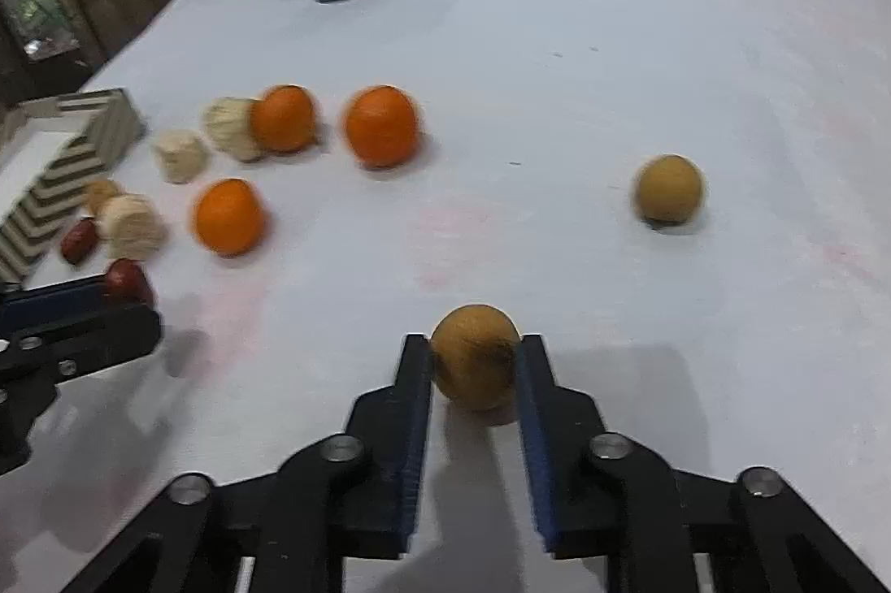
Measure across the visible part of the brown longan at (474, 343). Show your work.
Actual span ≈ 2.9 cm
Edge pixels: (467, 409), (479, 303)
Apparent span = √((479 - 467)² + (409 - 303)²) = 107 px
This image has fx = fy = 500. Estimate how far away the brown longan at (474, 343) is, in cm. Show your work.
Distance from the camera = focal length · actual span / apparent span = 500 · 2.9 / 107 = 13.6 cm
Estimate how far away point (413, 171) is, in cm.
20.9
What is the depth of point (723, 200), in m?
0.17
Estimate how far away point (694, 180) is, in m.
0.15
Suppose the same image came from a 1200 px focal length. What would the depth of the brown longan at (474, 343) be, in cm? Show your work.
Distance from the camera = focal length · actual span / apparent span = 1200 · 2.9 / 107 = 32.5 cm
